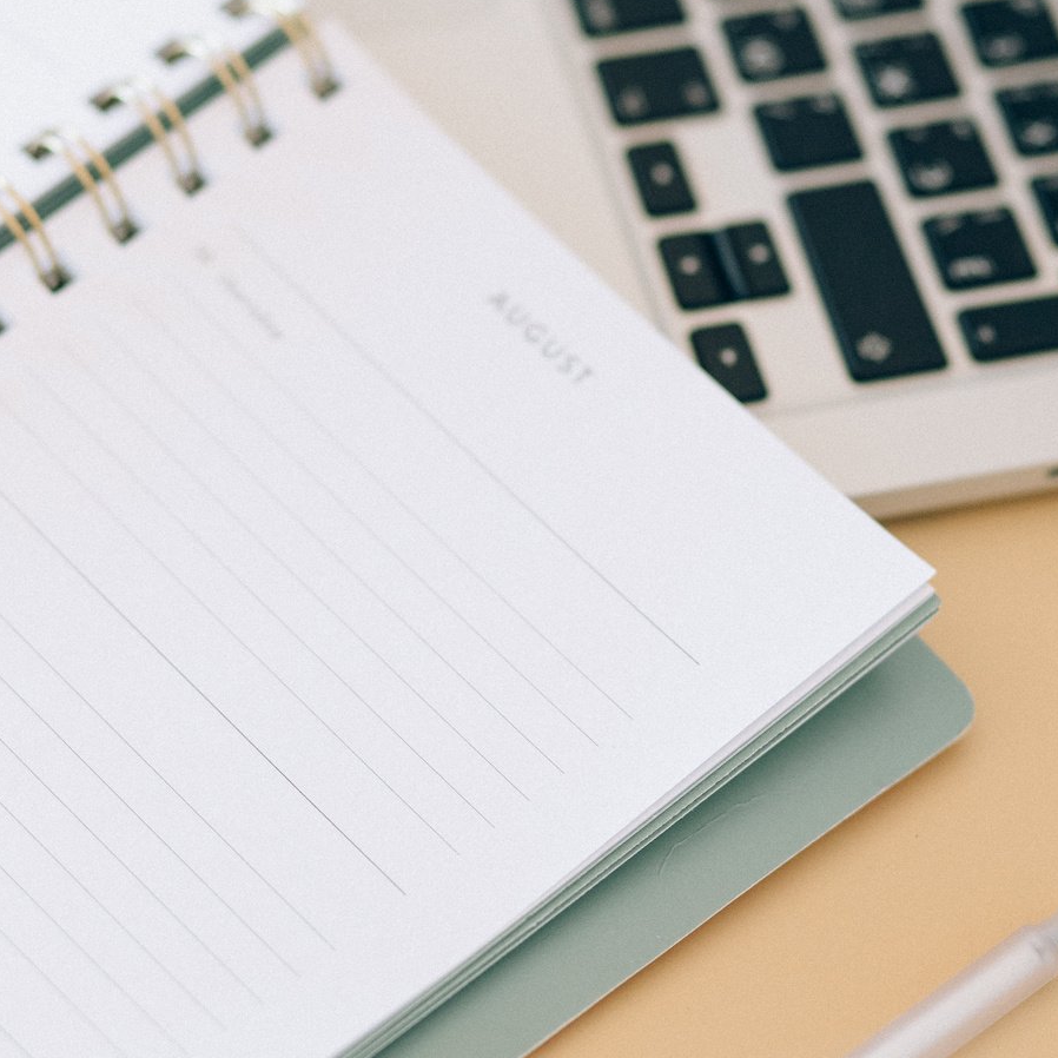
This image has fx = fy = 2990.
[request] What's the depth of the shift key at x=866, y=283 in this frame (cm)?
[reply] 55.4 cm
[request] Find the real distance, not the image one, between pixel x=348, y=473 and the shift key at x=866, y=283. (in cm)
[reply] 10.8 cm
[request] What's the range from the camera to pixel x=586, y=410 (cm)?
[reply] 51.6 cm
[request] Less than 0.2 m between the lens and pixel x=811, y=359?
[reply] no
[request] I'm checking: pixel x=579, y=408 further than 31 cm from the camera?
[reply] yes
